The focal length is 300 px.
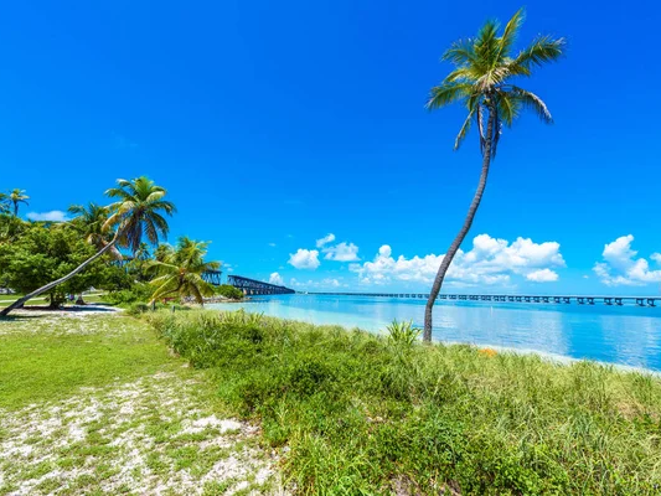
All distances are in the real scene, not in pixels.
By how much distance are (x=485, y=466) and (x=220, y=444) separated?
326 centimetres

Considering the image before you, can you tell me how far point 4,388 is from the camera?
5.96 metres

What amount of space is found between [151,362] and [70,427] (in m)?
4.19

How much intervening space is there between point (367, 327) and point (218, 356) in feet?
51.7

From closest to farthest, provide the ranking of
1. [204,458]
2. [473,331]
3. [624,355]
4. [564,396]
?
[204,458], [564,396], [624,355], [473,331]

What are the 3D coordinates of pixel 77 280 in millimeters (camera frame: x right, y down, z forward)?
(-17470, 2308, 20305)

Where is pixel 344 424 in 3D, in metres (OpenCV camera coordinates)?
(0.18, 2.39, 4.06)

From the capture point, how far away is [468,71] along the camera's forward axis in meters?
11.7

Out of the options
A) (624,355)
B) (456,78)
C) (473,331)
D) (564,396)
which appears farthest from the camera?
(473,331)

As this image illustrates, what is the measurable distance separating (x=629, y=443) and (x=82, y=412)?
7777 millimetres

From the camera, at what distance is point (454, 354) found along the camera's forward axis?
868cm

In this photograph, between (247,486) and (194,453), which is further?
(194,453)

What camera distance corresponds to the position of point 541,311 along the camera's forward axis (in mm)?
57973

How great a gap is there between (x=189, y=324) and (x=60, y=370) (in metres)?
5.31

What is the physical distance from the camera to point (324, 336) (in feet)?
35.6

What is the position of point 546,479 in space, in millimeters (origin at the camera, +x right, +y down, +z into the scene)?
(1976, 2130, 2809)

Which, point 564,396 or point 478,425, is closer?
point 478,425

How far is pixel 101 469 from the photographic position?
11.3ft

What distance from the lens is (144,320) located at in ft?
58.4

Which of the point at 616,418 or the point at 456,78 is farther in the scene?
the point at 456,78

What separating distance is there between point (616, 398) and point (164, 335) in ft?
43.1

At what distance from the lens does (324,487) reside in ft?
8.99

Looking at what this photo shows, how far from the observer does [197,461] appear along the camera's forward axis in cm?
364
